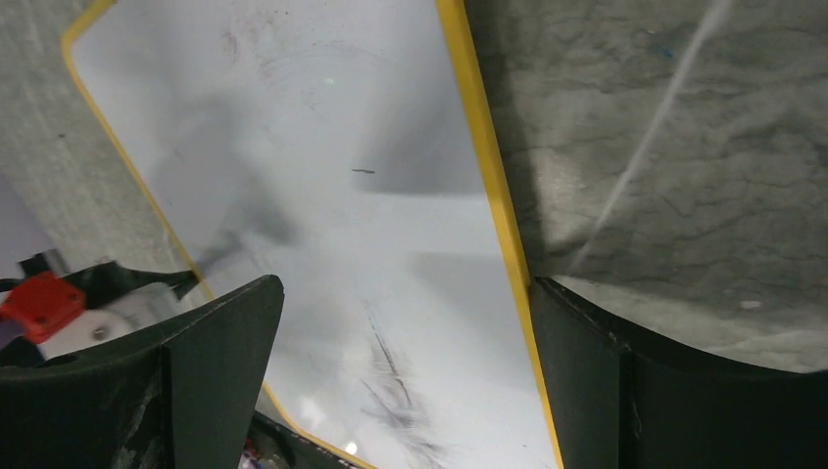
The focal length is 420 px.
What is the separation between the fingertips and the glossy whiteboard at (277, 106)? about 103 mm
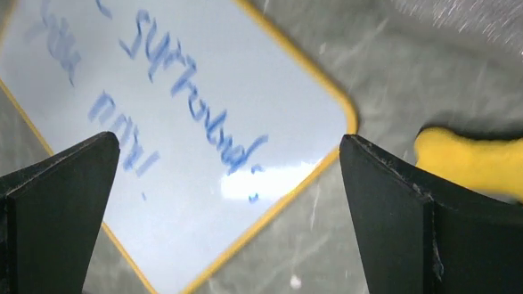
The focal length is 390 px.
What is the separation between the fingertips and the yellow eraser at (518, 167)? about 159 mm
